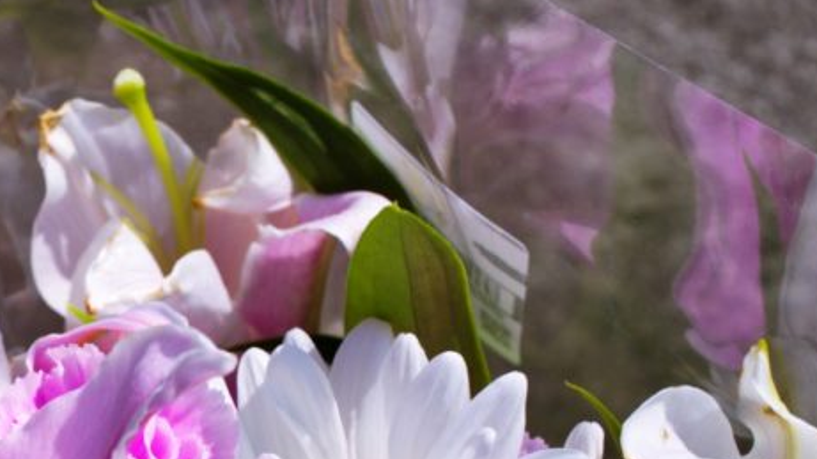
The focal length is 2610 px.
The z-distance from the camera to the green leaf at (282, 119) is 50.8 centimetres.
